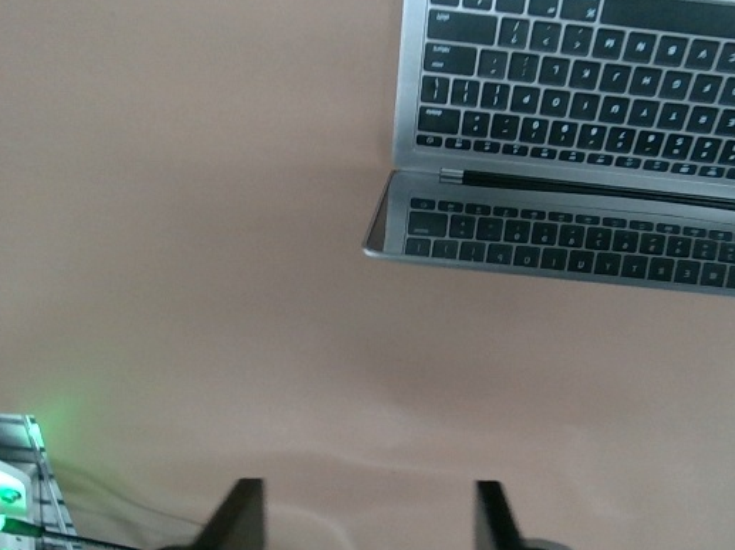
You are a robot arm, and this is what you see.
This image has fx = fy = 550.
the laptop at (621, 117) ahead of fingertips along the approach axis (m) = 0.197
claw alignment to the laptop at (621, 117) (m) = right 0.148 and up 0.160
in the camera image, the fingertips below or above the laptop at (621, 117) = below
